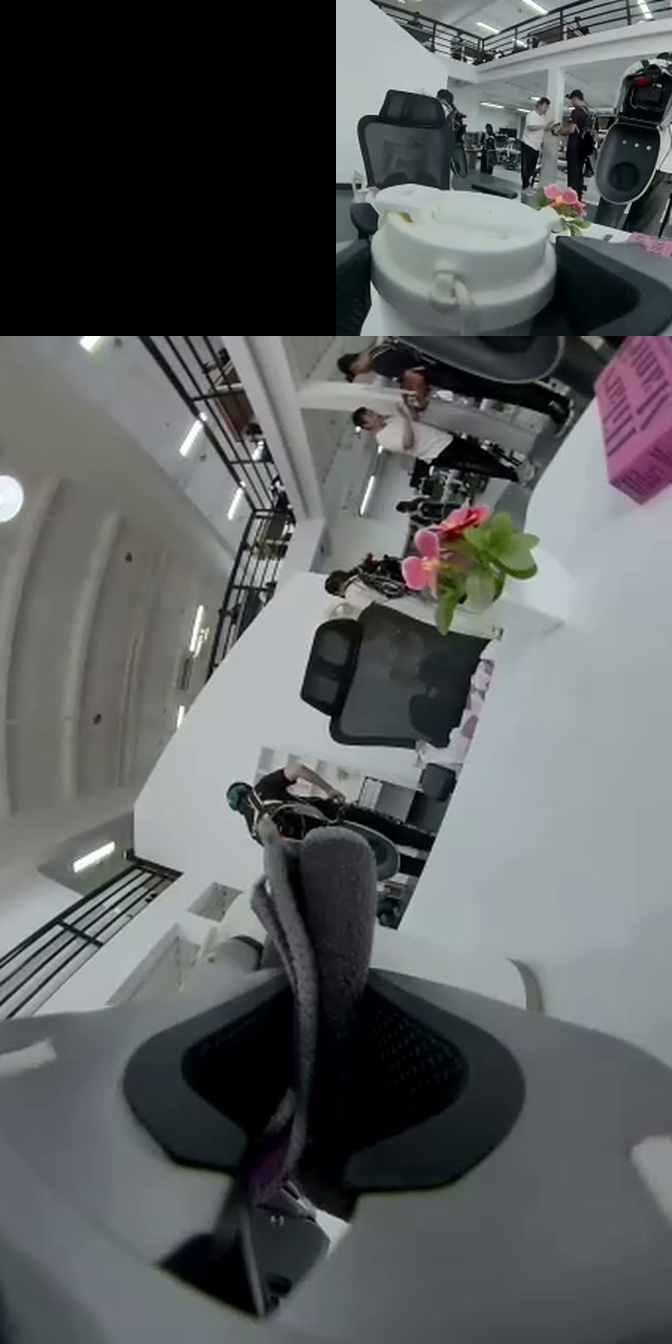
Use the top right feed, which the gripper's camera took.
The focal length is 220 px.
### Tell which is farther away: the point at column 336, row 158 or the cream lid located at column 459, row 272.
the point at column 336, row 158

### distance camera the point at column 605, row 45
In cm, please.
approximately 326.8 cm

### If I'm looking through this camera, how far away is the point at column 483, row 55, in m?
approximately 5.994 m

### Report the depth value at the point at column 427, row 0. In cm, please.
approximately 637.0 cm

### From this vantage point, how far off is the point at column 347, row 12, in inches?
approximately 82.8 in

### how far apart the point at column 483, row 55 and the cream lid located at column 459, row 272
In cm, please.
approximately 679.0 cm

